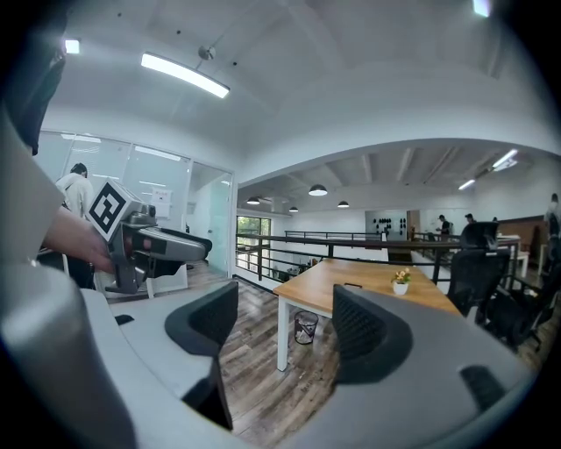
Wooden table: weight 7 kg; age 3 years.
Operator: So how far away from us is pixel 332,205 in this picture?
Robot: Along the camera's viewing axis, pixel 332,205 is 6.36 meters out.
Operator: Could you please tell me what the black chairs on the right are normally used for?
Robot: They are normally used for sitting on, such as while working at a desk.
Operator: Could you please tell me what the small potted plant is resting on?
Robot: The small potted plant is on the wooden table.
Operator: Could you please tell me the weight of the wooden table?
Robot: The wooden table weighs 7 kg.
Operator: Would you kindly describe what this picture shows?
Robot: It is a wide-angle view of a bright office with gripper jaws in the foreground, a hand holding a device with a black-and-white marker cube on the left, a wooden table with a potted plant, black chairs, a dark railing and a few people in the background.
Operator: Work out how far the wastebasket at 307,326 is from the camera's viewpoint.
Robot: The depth at the wastebasket at 307,326 is 1.06 meters.
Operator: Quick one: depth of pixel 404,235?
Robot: From where the picture was taken, pixel 404,235 is about 5.08 meters away.
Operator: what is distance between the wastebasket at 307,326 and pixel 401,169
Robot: The vector from the wastebasket at 307,326 to pixel 401,169 has a length of 5.80 meters.
